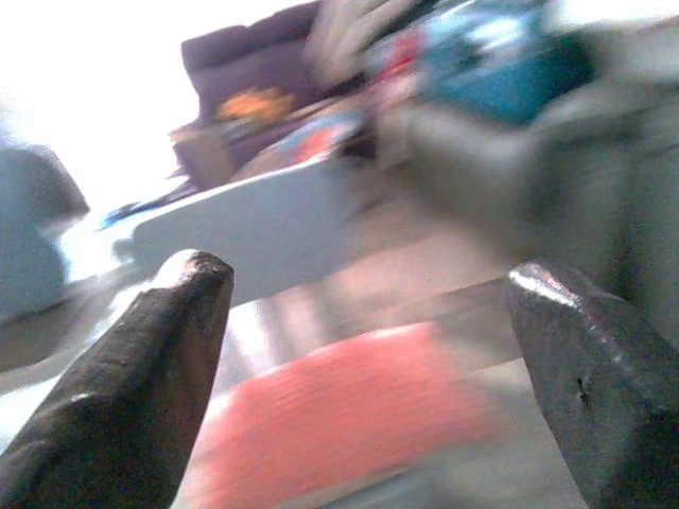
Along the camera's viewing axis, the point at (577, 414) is 7cm out.
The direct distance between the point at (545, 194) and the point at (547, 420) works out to 102cm.
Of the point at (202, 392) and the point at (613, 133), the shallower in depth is the point at (202, 392).
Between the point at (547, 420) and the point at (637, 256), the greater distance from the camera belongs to the point at (637, 256).
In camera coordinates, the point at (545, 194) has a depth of 100cm.
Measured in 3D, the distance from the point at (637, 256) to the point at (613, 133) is 24cm.
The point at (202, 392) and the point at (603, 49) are 101cm apart.
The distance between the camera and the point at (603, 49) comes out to 84cm.
